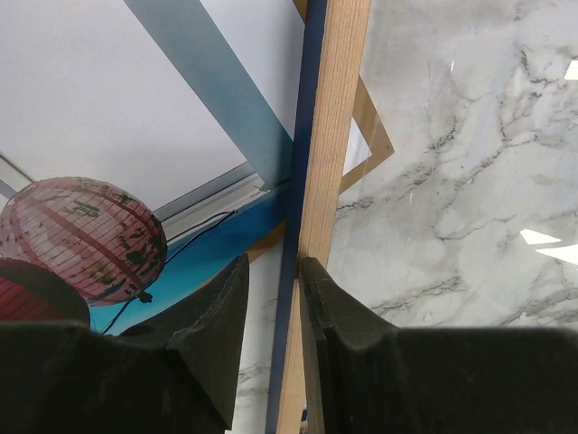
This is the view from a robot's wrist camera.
Does the spot at (277,299) sit beyond the 3.9 inches mark from the camera?

Yes

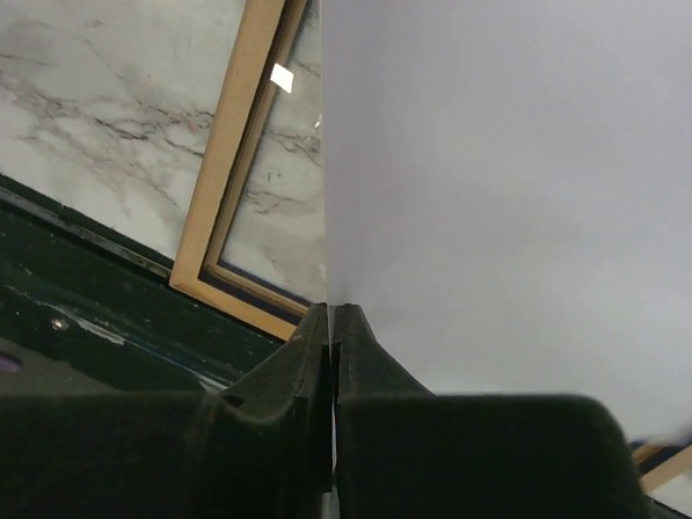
Does the spot at (85,5) sit beyond the 5 inches mark from the camera?

Yes

